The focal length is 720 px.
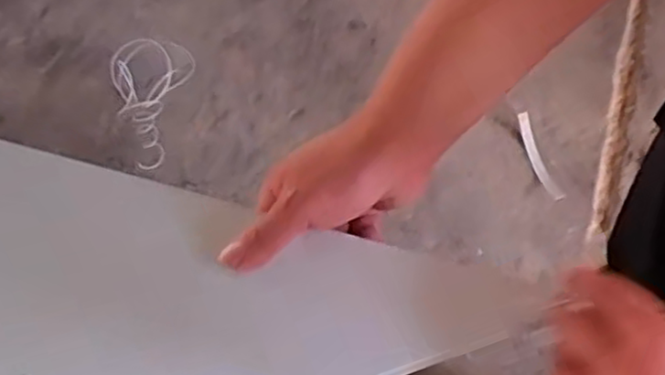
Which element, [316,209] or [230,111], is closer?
[316,209]

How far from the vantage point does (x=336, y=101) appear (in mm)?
1672

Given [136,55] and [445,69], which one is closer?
[445,69]

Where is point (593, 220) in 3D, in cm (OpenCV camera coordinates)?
(52.1, 6.7, 144.9)

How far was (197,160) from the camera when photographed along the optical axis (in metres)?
1.55

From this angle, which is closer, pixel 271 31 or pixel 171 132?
pixel 171 132

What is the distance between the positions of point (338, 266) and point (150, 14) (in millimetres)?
1450

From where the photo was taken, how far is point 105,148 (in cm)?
153.7

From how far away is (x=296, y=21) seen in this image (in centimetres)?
180.1

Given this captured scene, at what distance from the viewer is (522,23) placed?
39.7 centimetres

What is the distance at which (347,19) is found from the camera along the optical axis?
5.917ft

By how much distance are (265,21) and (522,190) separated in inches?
30.00

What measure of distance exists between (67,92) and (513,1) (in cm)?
141.1

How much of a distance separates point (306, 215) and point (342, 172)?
0.112 feet

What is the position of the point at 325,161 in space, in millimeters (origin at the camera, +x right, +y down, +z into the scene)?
(-4, -16, 436)

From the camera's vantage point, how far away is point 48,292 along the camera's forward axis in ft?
1.79

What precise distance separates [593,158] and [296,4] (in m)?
0.82

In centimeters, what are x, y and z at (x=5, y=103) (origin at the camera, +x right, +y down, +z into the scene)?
(-72.8, -18.6, 157.3)

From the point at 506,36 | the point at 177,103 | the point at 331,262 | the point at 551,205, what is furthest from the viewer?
the point at 177,103

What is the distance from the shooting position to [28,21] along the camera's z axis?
1.78 meters

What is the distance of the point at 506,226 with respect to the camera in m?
1.44

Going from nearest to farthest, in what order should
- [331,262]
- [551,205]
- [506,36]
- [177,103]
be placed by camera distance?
[506,36], [331,262], [551,205], [177,103]

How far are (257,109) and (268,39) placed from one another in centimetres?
20.8
